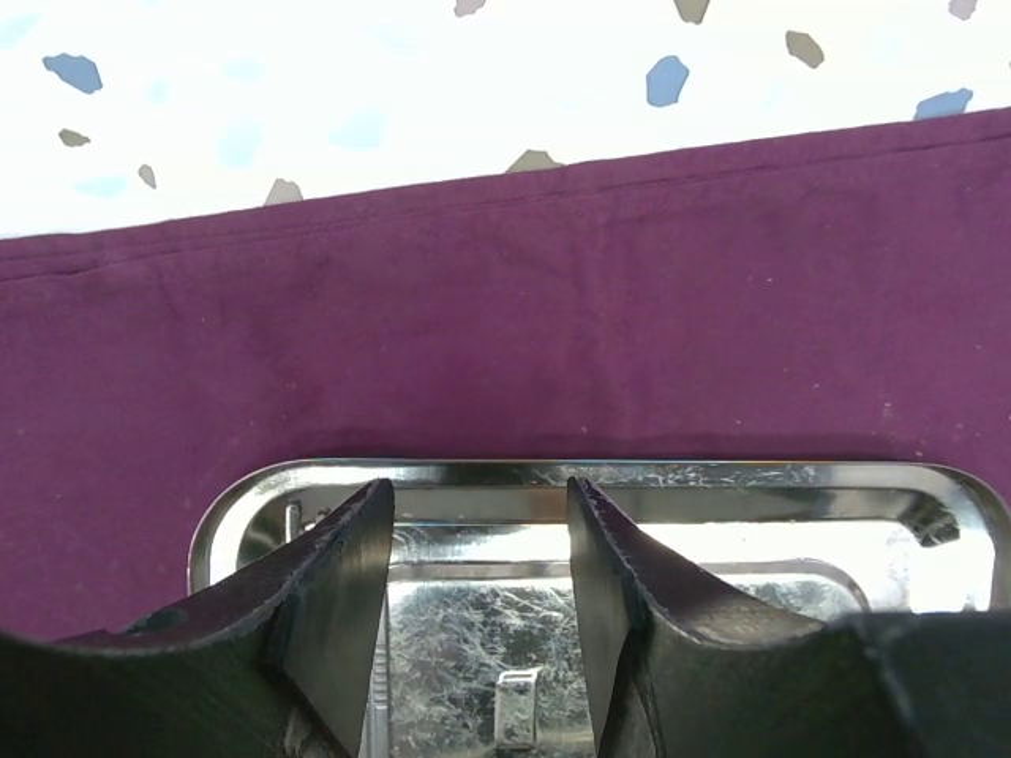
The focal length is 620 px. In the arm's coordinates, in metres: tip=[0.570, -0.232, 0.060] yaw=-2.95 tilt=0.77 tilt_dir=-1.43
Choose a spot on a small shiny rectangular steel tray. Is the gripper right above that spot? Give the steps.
Small shiny rectangular steel tray: at (479, 670)
Where the gripper would land: (480, 460)
Gap right in the picture ~ 0.000 m
Gap up in the picture ~ -0.067 m
Picture right, in the arm's axes = (cos(yaw), sin(yaw)) = (cos(-2.95), sin(-2.95)) = (-0.982, -0.190)
Picture up, in the arm's axes = (-sin(yaw), cos(yaw)) = (0.190, -0.982)
Move = gap right * picture right + gap up * picture up = 0.000 * (-0.982, -0.190) + (-0.067) * (0.190, -0.982) = (-0.013, 0.066) m
New position = tip + move = (0.570, -0.232) + (-0.013, 0.066) = (0.557, -0.166) m
Distance to move = sqrt((-0.013)**2 + 0.066**2) = 0.067 m
Lined up (within 0.02 m)? 0.067 >= 0.02, so no
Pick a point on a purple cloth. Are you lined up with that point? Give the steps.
Purple cloth: at (777, 299)
Where the gripper would land: (480, 460)
Gap right in the picture ~ 0.090 m
Gap up in the picture ~ 0.048 m
Picture right, in the arm's axes = (cos(yaw), sin(yaw)) = (cos(-2.95), sin(-2.95)) = (-0.982, -0.190)
Picture up, in the arm's axes = (-sin(yaw), cos(yaw)) = (0.190, -0.982)
Move = gap right * picture right + gap up * picture up = 0.090 * (-0.982, -0.190) + 0.048 * (0.190, -0.982) = (-0.079, -0.064) m
New position = tip + move = (0.570, -0.232) + (-0.079, -0.064) = (0.491, -0.296) m
Distance to move = sqrt((-0.079)**2 + (-0.064)**2) = 0.102 m
Lined up (within 0.02 m)? 0.102 >= 0.02, so no
